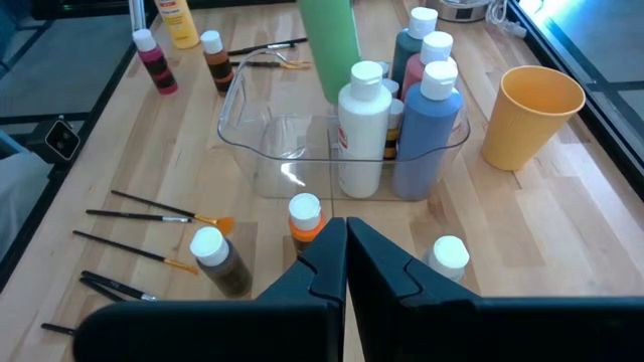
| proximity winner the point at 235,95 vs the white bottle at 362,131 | the white bottle at 362,131 |
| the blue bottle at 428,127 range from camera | 290 millimetres |
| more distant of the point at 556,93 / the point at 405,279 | the point at 556,93 |
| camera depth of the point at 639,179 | 378 millimetres |
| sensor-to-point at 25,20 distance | 2450 millimetres |
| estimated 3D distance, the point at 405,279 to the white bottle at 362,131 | 246 millimetres |
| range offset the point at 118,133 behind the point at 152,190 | 68 millimetres |
